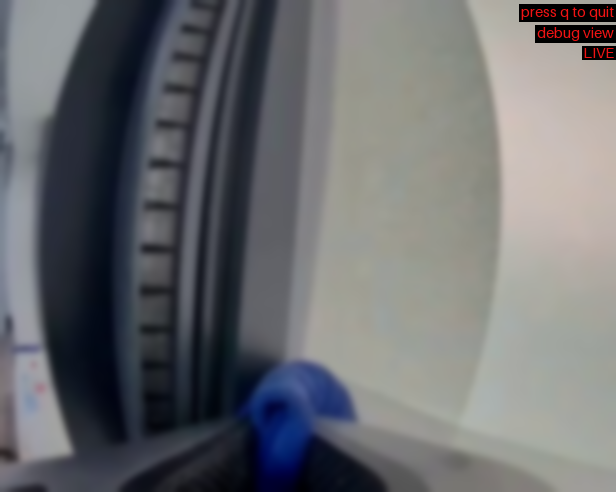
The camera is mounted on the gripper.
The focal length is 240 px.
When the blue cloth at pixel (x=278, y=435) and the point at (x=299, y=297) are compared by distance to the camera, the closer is the blue cloth at pixel (x=278, y=435).
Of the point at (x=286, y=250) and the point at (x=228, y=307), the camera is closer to the point at (x=228, y=307).
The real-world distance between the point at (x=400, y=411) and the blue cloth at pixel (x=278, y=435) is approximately 6cm.
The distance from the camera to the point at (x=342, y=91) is 13cm.
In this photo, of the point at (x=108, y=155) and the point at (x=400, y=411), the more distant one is the point at (x=400, y=411).
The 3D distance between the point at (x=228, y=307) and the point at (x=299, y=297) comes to 4cm.
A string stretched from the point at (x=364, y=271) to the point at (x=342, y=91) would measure 10cm.
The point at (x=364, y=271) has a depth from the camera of 12cm.
